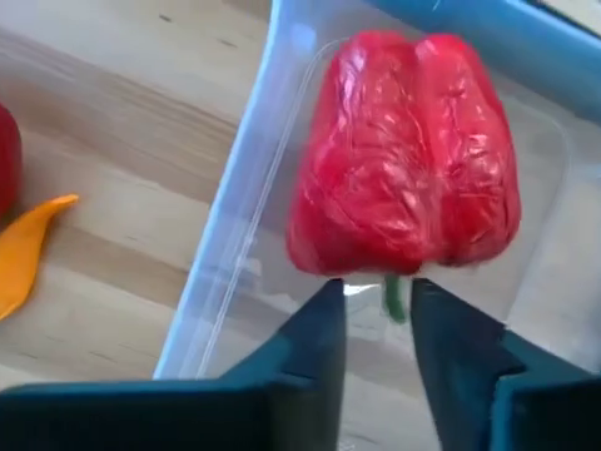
Input: Need depth of the glossy red pepper at pixel (405, 158) from the camera. Use mm.
Output: 93
Input: Give the depth of point (440, 193) relative to the camera. Use mm.
Output: 94
Input: Is point (205, 90) further back in the scene than point (319, 301)?
Output: yes
Input: Farther one, point (16, 97) or point (470, 362)?
Output: point (16, 97)
Input: Tell me the distance from the viewpoint to point (148, 143). Use mm.
Output: 159
Input: Quick one: depth of point (95, 422), in mm?
Output: 37
